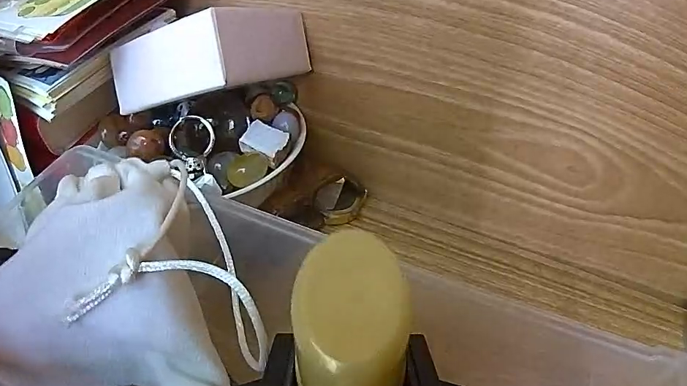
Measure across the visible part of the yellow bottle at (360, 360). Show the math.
Actual size: about 2.1 cm
Edges: (297, 366), (404, 357)
Size in pixels = sqrt((404 - 297)^2 + (366 - 357)^2) = 107 px
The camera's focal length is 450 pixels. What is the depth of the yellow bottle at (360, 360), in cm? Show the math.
Depth = focal length * actual size / size in pixels = 450 * 2.1 / 107 = 8.8 cm
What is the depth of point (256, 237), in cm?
15.3
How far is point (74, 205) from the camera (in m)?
0.119
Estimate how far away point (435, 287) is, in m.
0.134
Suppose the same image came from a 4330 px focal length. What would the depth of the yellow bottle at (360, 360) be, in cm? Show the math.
Depth = focal length * actual size / size in pixels = 4330 * 2.1 / 107 = 85.0 cm
